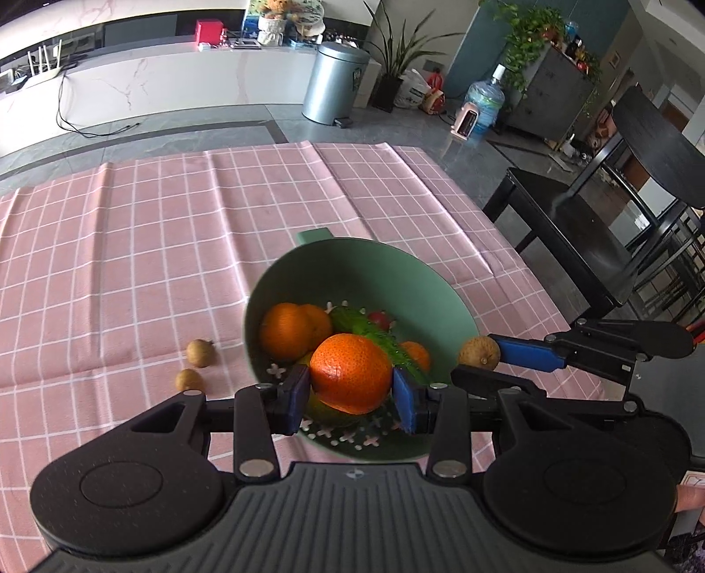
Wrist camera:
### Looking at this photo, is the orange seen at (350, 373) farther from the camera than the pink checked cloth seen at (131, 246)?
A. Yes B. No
B

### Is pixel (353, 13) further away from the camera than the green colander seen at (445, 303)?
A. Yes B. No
A

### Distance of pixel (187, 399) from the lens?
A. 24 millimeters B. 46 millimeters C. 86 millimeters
C

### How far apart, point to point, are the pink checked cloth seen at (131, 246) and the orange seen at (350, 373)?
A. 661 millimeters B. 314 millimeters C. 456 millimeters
B

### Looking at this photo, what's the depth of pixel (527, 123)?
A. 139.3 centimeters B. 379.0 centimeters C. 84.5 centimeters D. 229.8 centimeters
D

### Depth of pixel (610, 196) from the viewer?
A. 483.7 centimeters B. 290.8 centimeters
B

